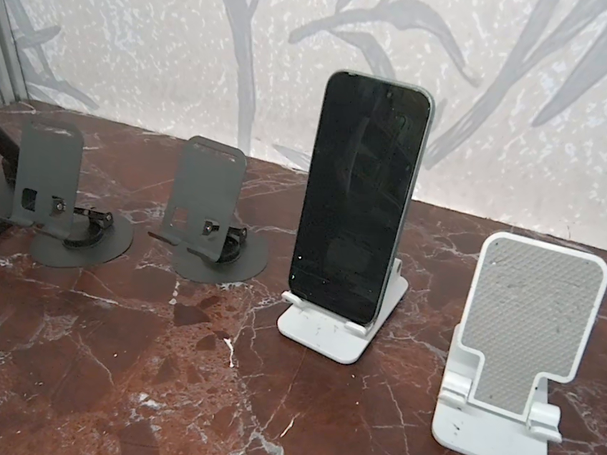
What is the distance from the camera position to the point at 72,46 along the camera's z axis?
71.0 centimetres

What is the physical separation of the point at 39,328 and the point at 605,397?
39.9 centimetres

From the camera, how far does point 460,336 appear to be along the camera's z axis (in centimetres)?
27.8

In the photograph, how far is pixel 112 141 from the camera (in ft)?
2.043

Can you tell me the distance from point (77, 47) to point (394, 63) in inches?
17.63

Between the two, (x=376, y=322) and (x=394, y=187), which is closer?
(x=394, y=187)

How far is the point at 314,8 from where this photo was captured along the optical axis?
1.811 feet

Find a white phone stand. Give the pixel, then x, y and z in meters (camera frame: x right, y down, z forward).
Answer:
(336,334), at (0.025, 0.073, 0.341)

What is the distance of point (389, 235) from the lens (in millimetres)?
308

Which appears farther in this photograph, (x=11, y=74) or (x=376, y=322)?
(x=11, y=74)

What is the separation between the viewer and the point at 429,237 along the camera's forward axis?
47.7 cm

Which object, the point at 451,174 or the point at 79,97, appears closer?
the point at 451,174

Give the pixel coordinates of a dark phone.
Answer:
(359, 203)

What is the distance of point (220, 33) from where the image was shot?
0.610 m

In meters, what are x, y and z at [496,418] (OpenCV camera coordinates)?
(0.119, 0.111, 0.284)

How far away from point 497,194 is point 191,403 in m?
0.401

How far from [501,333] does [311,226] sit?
0.138 metres

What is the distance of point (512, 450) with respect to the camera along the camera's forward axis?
268 millimetres

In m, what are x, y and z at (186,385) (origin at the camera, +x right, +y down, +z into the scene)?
(-0.075, 0.097, 0.309)
